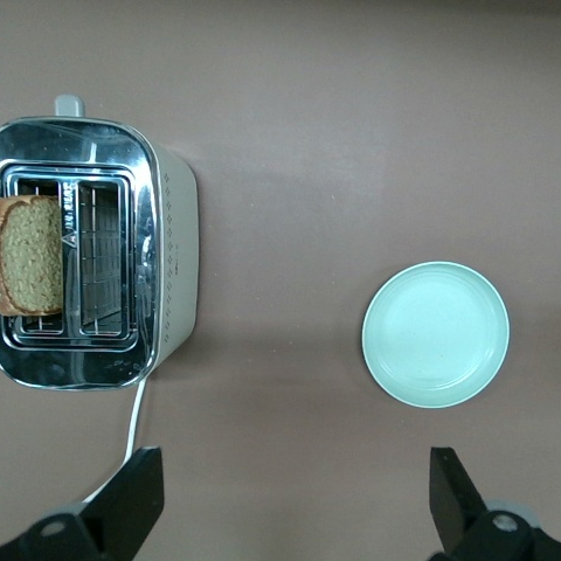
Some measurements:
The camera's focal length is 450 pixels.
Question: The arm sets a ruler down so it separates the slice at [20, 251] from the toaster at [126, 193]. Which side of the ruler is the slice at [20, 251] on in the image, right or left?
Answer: left

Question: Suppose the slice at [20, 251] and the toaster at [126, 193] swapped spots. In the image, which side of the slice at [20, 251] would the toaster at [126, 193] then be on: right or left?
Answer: left

